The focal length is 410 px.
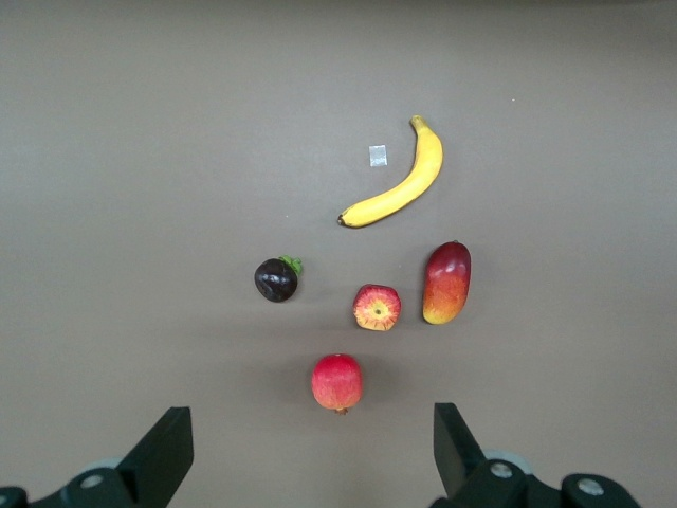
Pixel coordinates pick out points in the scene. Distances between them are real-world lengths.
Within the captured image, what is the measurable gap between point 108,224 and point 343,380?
0.417 metres

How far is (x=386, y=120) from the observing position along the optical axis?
0.598 m

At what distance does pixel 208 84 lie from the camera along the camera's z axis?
0.591m

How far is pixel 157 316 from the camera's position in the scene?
2.047ft

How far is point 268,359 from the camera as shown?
63.1cm

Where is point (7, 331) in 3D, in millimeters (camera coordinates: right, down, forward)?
(-513, 113, 625)

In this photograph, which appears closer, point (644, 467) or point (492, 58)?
point (492, 58)

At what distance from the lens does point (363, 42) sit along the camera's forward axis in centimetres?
58.7

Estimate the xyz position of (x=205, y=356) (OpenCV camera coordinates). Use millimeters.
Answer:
(-210, 150, 630)

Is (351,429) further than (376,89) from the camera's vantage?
Yes

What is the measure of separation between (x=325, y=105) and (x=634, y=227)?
1.633 ft

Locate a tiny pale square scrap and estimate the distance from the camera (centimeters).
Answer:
[378, 156], 60.3 centimeters

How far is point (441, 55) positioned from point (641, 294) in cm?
47.2

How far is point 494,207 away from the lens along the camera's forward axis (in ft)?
2.004

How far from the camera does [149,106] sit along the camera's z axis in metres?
0.594

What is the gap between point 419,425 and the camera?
2.107 feet

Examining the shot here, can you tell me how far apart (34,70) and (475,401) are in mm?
822
